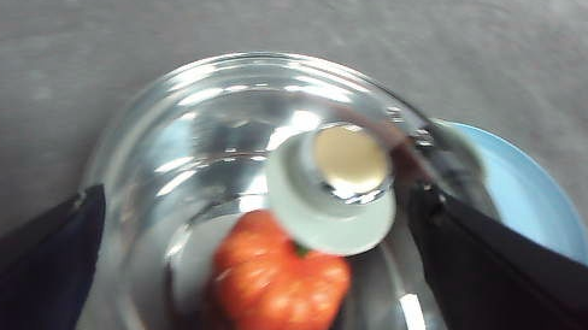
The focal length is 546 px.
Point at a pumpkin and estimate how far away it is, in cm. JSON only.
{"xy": [275, 288], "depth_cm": 29.5}
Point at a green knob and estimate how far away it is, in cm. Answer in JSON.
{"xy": [335, 185], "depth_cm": 25.0}
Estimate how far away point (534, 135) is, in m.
0.607
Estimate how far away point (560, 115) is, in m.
0.642
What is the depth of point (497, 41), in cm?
71.1
